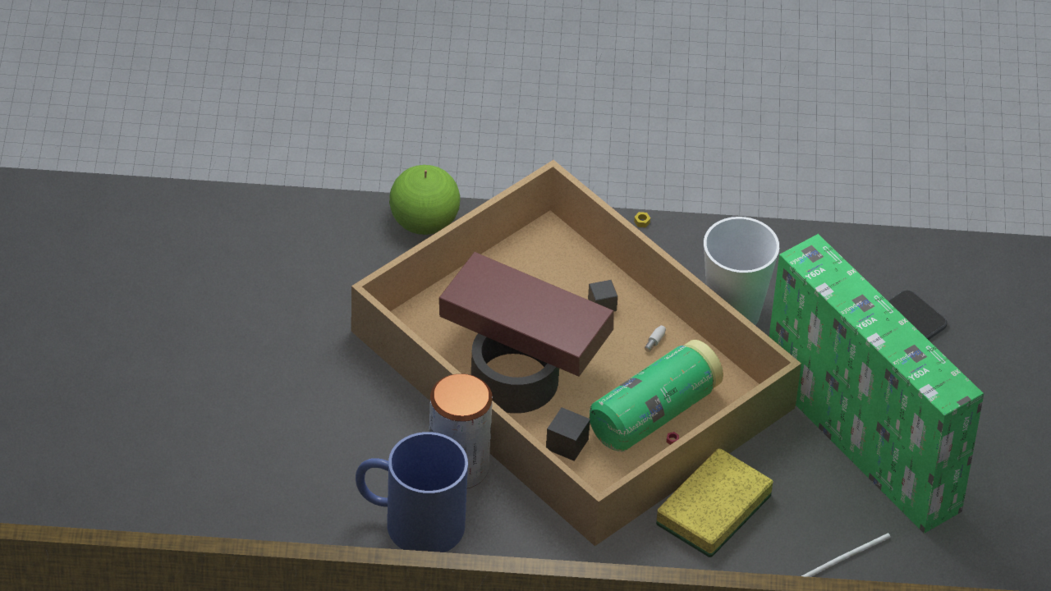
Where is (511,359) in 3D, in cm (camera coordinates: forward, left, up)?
(461.0, 1.6, -7.1)

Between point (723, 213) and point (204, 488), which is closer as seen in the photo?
point (204, 488)

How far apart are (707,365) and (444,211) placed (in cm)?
36.7

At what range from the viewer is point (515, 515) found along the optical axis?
14.653ft

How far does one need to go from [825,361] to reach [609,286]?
0.967 ft

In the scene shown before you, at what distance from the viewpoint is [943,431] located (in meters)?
4.34

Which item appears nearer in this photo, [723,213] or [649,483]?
[649,483]

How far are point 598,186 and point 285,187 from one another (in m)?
1.04

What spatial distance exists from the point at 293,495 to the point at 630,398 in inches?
14.84

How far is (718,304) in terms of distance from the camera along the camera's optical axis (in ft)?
15.04

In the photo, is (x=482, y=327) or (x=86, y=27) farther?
(x=86, y=27)

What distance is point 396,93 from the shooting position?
585.6 centimetres

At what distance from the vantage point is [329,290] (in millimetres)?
4672

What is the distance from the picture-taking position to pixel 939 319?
466.8 centimetres

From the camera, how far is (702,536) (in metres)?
4.42

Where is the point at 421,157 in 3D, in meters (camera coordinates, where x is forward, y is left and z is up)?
(5.774, 0.144, 0.192)

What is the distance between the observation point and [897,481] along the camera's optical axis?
14.664 feet
